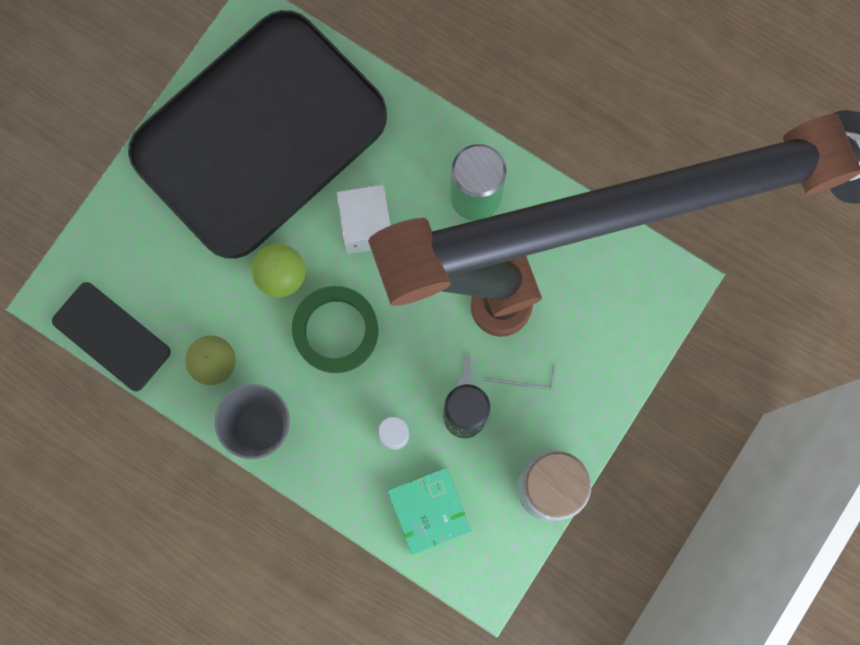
Please work out how wide the phone at column 111, row 336 is. (Unit: m)
0.07 meters

Please work out how wide the can at column 466, row 410 is. (Unit: m)
0.05 meters

Please work out how wide the jar at column 554, row 486 is. (Unit: m)
0.08 meters

